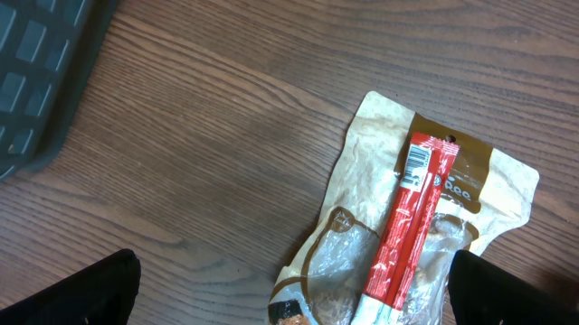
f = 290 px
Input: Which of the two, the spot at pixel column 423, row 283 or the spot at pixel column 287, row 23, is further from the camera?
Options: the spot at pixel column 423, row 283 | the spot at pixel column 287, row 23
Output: the spot at pixel column 287, row 23
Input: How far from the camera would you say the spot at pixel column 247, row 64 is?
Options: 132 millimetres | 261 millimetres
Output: 261 millimetres
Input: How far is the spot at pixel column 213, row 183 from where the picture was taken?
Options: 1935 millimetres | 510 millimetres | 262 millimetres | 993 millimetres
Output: 262 millimetres
